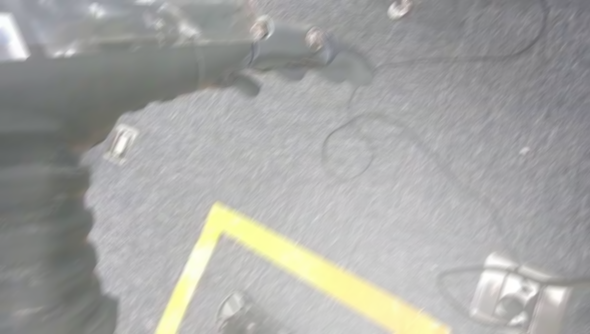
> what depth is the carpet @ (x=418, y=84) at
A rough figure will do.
Its depth is about 24 inches.
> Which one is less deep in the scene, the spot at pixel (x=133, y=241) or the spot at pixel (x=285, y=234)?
The spot at pixel (x=285, y=234) is the nearer one.
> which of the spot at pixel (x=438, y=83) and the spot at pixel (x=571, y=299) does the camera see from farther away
The farther one is the spot at pixel (x=438, y=83).
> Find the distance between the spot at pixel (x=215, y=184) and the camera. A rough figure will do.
I'd estimate 30 inches.
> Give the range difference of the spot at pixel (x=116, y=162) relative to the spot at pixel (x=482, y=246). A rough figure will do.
The spot at pixel (x=116, y=162) is 17 inches farther back.
